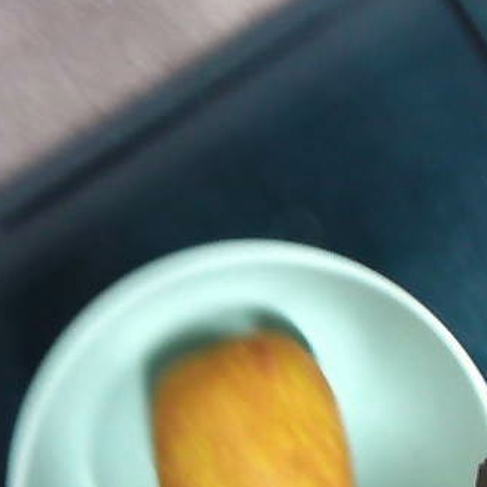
which direction does the brown-orange fruit need to be dragged to reach the mint-green bowl at (419, 373), right or left?
Right.

In image coordinates, must the mint-green bowl at (419, 373) move up or down to reach the brown-orange fruit?
Down.

